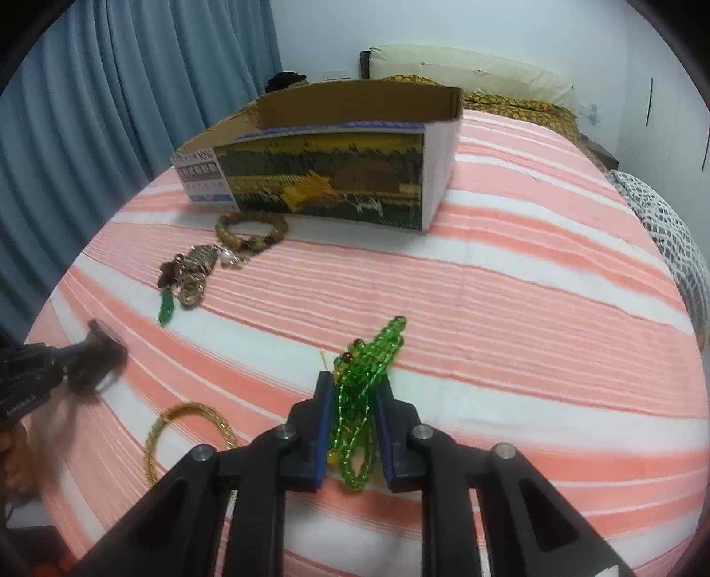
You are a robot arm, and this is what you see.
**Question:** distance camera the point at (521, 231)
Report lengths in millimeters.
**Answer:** 190 millimeters

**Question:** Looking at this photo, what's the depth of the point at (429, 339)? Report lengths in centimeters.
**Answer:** 14.5 centimeters

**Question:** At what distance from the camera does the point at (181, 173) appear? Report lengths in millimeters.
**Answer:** 238 millimeters

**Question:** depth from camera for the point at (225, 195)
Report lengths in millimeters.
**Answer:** 244 millimeters

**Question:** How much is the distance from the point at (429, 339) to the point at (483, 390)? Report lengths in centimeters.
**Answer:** 4.1 centimeters

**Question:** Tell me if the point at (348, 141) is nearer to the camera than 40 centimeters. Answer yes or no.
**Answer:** Yes

